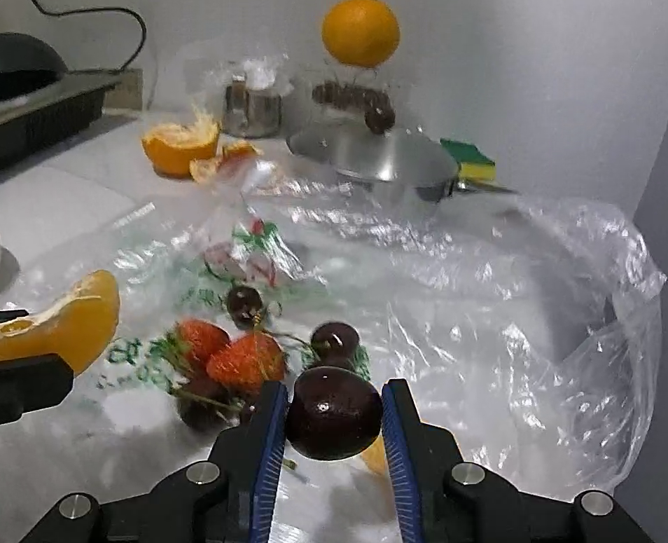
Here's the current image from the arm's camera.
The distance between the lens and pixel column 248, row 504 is 7.2 cm.
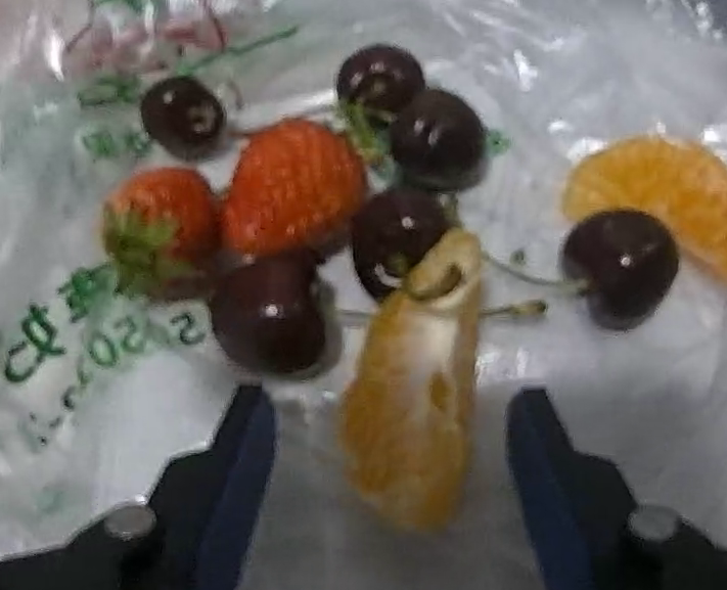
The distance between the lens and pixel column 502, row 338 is 14.7 cm.
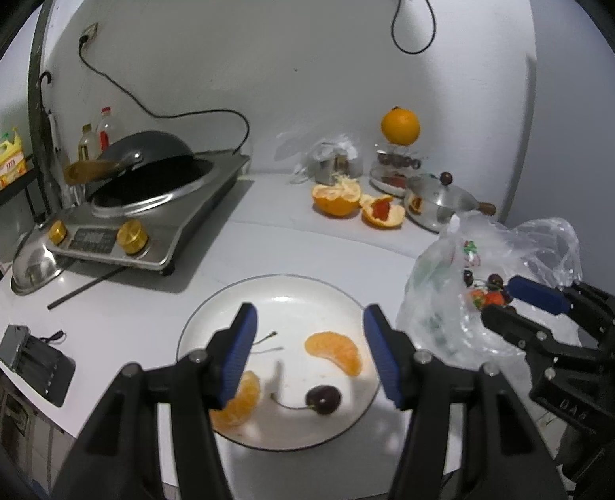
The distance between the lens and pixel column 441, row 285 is 23.1 cm.
